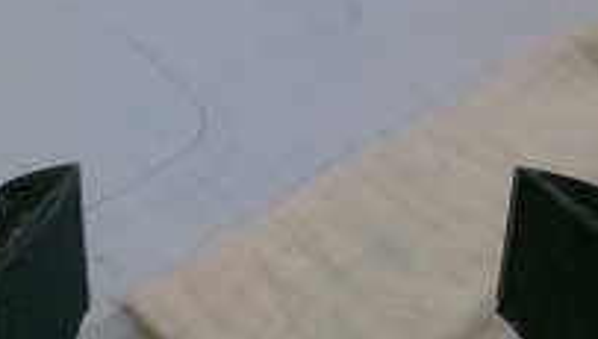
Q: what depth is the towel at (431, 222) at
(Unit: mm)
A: about 214 mm
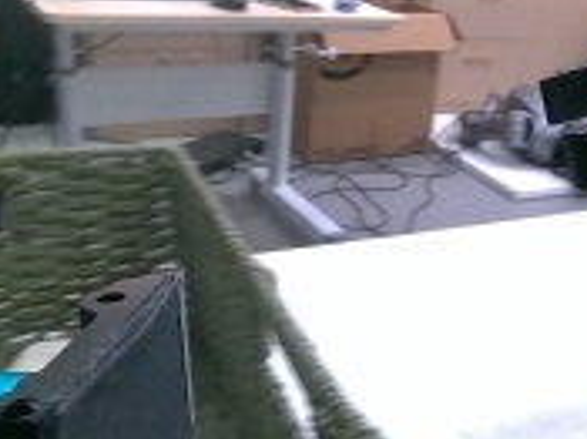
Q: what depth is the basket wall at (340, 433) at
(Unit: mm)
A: about 231 mm
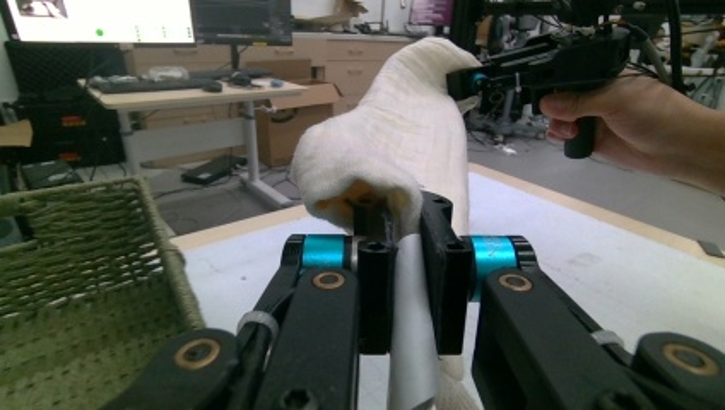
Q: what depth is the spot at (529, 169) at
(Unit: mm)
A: about 2882 mm
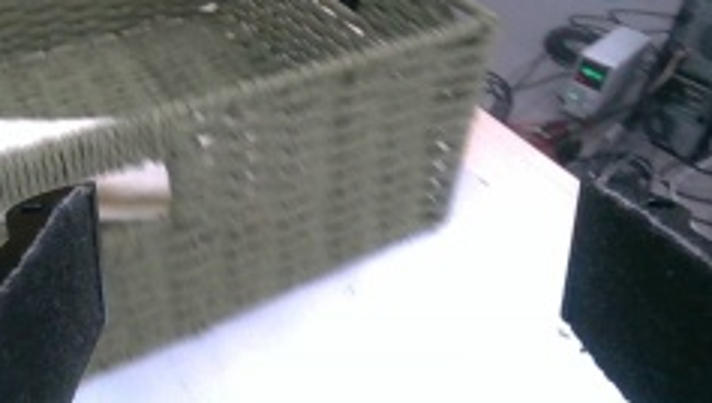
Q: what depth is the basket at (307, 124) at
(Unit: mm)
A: about 257 mm
